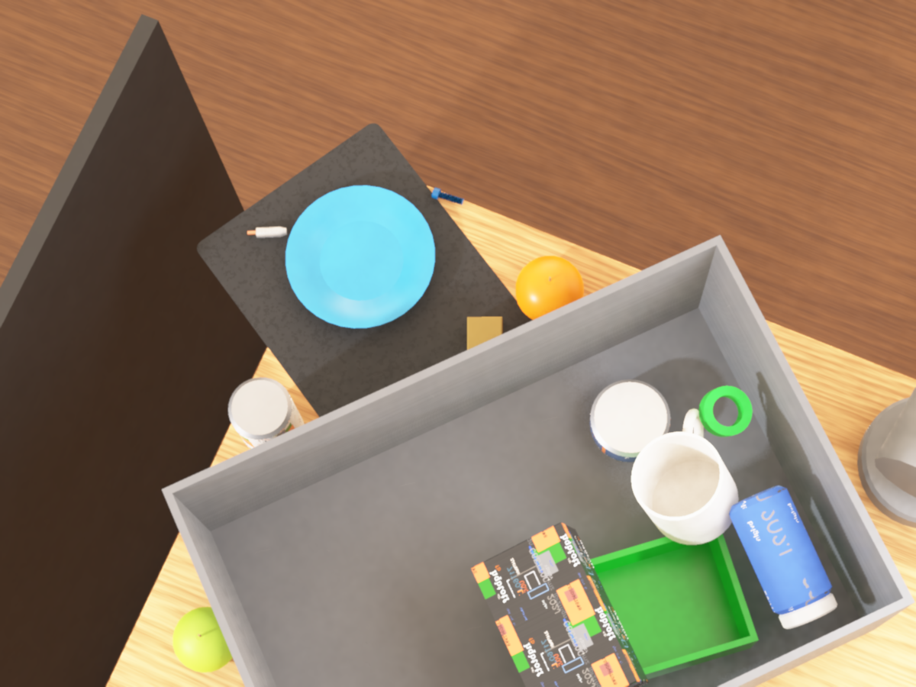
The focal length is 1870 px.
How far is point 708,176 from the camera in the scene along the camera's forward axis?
3.05 meters

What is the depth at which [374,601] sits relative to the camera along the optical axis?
1978 mm

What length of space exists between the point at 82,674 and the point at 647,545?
113.3 centimetres

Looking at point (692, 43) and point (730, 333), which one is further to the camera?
point (692, 43)

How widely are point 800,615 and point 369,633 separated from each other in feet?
1.49

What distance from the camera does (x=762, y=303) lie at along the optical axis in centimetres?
298.7

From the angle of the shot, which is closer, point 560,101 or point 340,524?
point 340,524

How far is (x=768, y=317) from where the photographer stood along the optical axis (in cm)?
298.0

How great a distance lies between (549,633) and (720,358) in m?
0.39

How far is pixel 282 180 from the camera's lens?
3077mm

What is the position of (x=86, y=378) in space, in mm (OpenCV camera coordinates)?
(-444, 42, 2229)

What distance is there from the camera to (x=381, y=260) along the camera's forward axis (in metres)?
2.08

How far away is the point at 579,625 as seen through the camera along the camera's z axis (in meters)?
1.82

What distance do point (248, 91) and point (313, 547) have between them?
4.295 feet

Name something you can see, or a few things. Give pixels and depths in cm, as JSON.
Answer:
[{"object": "box", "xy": [557, 614], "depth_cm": 182.9}, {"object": "mug", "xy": [685, 485], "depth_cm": 191.8}]

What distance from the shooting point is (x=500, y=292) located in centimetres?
206.6

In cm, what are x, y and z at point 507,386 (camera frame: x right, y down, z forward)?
(5.3, 4.6, 199.5)

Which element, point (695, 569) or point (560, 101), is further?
point (560, 101)
